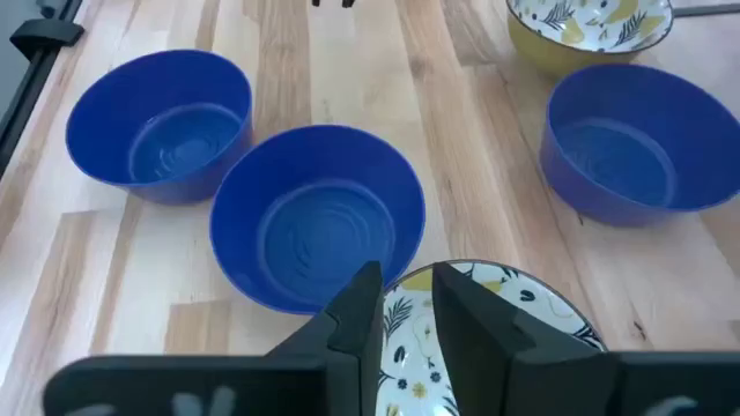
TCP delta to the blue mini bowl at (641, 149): Right 18.6cm / up 0.1cm / forward 17.5cm.
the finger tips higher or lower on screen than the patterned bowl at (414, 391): Higher.
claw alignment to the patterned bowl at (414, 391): Right 1.1cm / down 10.0cm.
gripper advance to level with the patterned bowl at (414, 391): 5.2cm.
